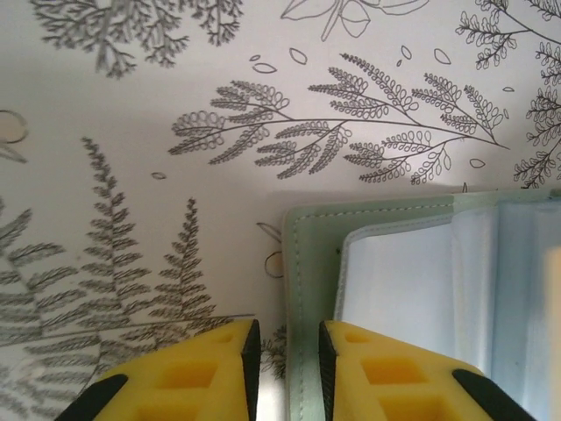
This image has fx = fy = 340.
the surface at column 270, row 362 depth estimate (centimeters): 10
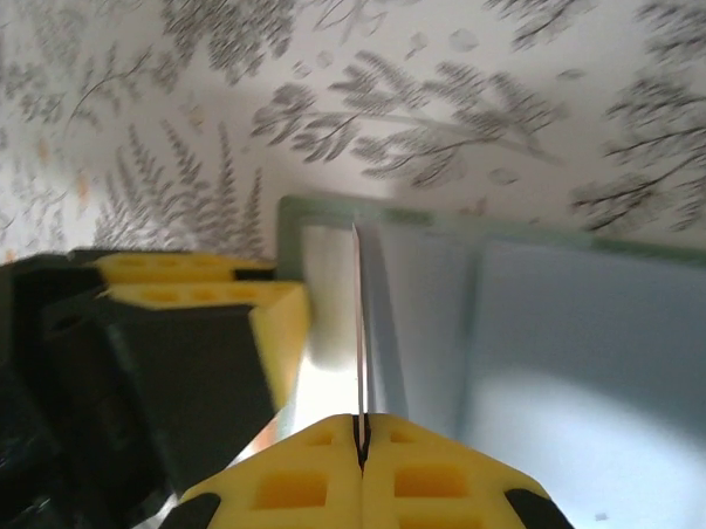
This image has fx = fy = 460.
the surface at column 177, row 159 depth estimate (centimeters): 21
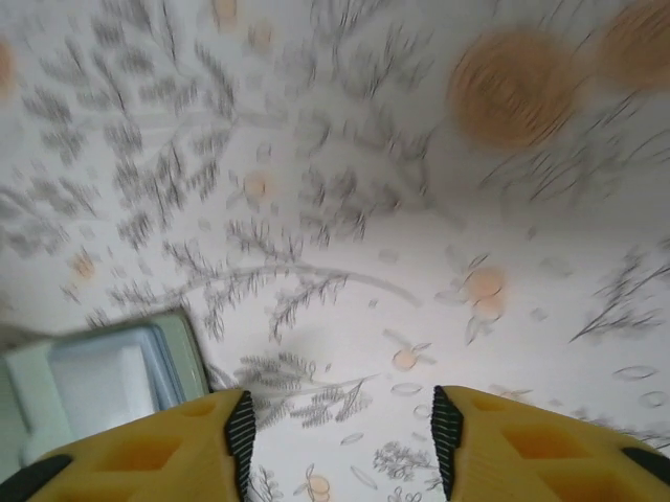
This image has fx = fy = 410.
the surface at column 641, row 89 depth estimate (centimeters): 12
